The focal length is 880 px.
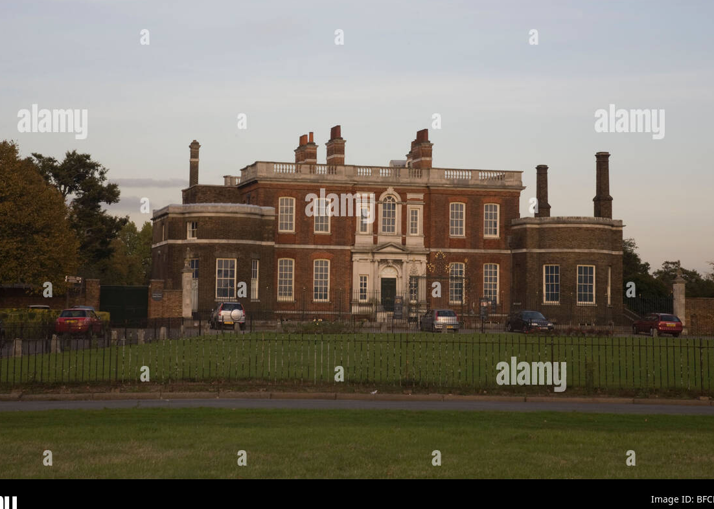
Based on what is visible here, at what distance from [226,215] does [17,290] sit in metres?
13.0

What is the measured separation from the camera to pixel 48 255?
49967 millimetres

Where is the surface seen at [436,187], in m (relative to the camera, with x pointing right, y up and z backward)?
(5.42, 4.58, -60.38)

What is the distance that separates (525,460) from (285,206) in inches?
1893

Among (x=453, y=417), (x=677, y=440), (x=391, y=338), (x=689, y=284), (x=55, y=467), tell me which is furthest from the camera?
(x=689, y=284)

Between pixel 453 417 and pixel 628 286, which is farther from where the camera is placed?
pixel 628 286

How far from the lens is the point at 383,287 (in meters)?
59.8

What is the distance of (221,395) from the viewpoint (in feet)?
64.0

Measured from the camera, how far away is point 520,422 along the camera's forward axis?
15.6 metres

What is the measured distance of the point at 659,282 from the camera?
7053 centimetres

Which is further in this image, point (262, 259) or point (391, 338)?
point (262, 259)

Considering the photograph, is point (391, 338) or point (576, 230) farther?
point (576, 230)

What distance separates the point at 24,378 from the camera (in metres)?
21.4

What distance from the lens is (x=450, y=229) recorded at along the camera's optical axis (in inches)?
2383

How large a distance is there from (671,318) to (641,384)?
2779 cm

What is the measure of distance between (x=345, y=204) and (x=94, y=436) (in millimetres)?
46861

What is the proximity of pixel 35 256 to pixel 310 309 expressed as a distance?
697 inches

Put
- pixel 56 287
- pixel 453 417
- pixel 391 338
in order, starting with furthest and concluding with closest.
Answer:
pixel 56 287, pixel 391 338, pixel 453 417

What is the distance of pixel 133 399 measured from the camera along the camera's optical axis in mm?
19026

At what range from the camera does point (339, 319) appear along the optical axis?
50.7 metres

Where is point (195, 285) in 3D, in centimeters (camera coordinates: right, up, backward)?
(-969, -188, -5284)

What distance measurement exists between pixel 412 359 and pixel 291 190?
109 ft

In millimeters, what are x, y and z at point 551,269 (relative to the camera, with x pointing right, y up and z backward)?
(12448, -928, -56810)
